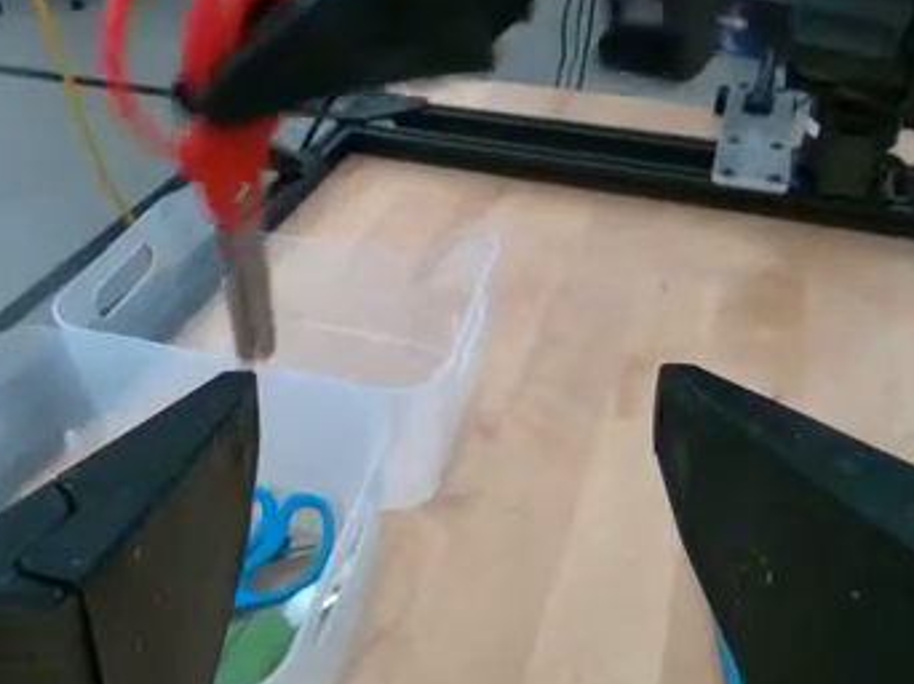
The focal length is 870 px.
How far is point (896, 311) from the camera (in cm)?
50.6
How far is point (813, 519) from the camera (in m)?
0.073
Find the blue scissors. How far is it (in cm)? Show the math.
Location: (271, 533)
Opposite edges: (278, 602), (299, 491)
Apparent size = sqrt((299 - 278)^2 + (602 - 491)^2) = 113 px
Actual size ≈ 4.8 cm
Depth = focal length * actual size / apparent size = 870 * 4.8 / 113 = 37.0 cm
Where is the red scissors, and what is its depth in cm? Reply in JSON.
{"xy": [217, 153], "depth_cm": 22.2}
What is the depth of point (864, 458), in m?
0.077
